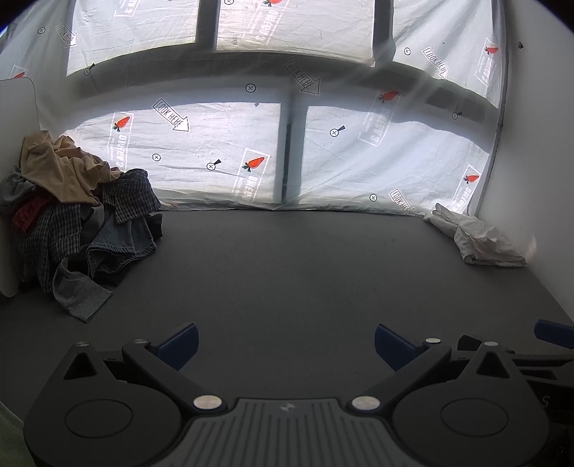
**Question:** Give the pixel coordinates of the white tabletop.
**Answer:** There isn't a white tabletop in this view.

**Question:** Where in the image do you see a dark tabletop, and how far from the camera (in cm)?
**Answer:** (287,259), 64.6 centimetres

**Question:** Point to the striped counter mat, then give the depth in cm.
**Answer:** I don't see the striped counter mat anywhere in the frame.

